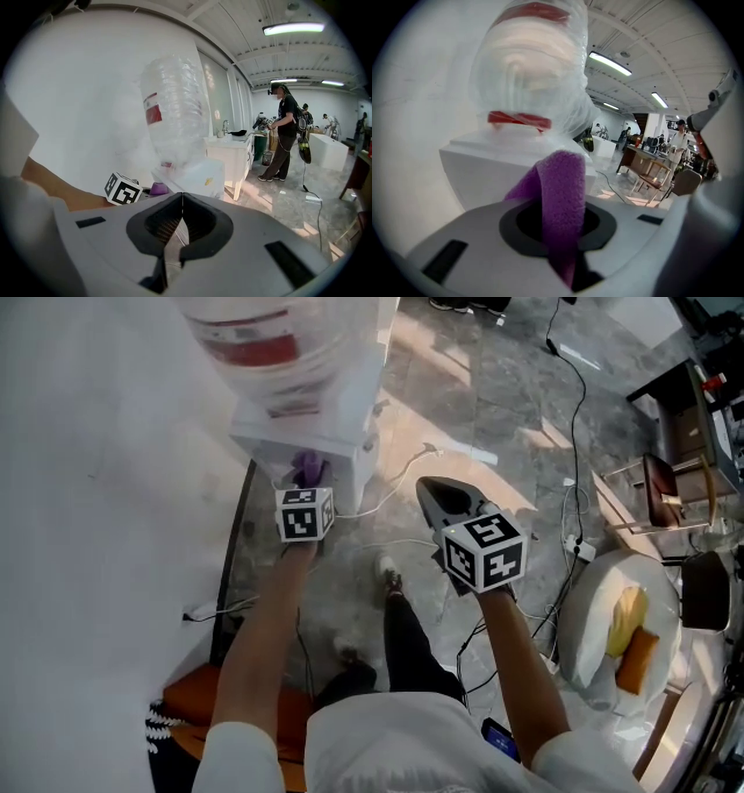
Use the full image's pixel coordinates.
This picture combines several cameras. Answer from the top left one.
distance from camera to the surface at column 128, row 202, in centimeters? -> About 17.1 cm.
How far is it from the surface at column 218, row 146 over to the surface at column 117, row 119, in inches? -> About 39.8 in.
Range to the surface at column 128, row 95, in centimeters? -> About 53.7 cm.
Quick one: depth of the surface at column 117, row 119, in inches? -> About 20.3 in.
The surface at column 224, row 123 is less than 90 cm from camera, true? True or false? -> False.
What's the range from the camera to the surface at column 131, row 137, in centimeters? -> About 59.4 cm.
